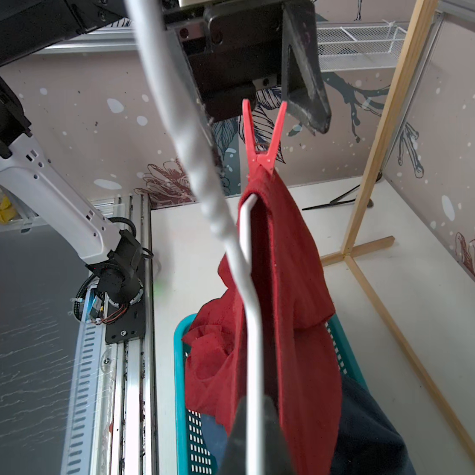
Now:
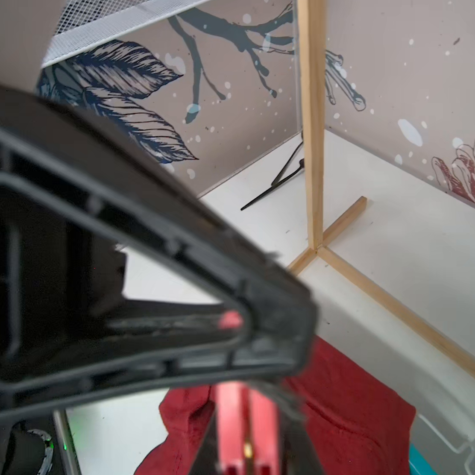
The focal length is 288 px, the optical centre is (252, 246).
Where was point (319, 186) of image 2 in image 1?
[361, 212]
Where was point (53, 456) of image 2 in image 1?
[142, 295]
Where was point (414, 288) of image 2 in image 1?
[402, 308]
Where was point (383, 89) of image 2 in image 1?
[440, 169]
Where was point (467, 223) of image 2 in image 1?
[461, 286]
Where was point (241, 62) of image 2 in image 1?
[343, 110]
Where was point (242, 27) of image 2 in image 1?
[353, 88]
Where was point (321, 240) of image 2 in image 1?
[350, 250]
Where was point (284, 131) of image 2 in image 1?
[354, 169]
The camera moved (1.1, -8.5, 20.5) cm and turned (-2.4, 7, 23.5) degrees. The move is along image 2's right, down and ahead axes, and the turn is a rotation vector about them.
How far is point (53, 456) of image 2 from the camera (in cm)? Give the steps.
In image 1: (142, 295)
Lens distortion: small, but non-square pixels can throw off triangulation
Depth ~ 37.6 cm
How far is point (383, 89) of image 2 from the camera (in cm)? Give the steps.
In image 1: (440, 169)
Lens distortion: small, but non-square pixels can throw off triangulation
Depth ~ 58.2 cm
